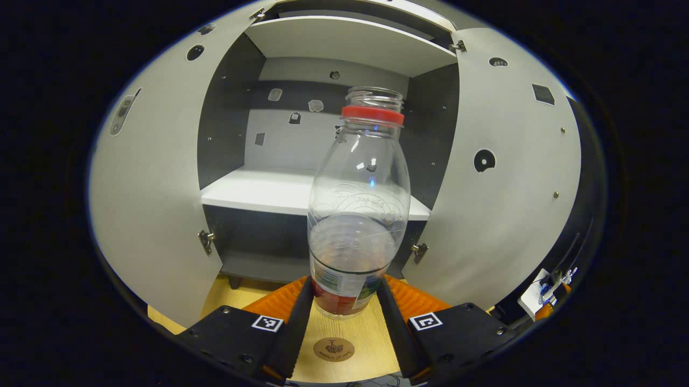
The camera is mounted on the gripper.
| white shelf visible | Y |
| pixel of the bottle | 359,215 |
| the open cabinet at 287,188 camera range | 34.8 cm |
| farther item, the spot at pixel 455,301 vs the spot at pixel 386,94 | the spot at pixel 455,301 |
